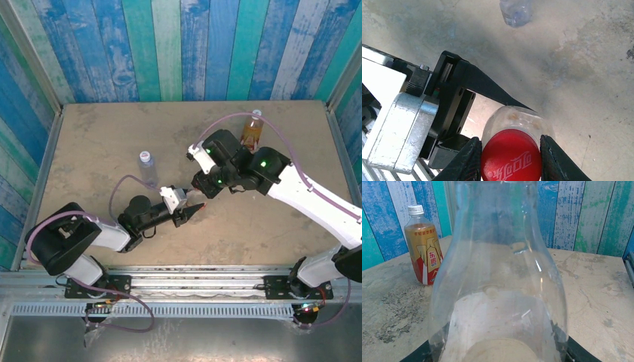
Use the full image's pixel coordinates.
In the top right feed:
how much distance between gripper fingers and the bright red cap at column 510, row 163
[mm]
11 mm.
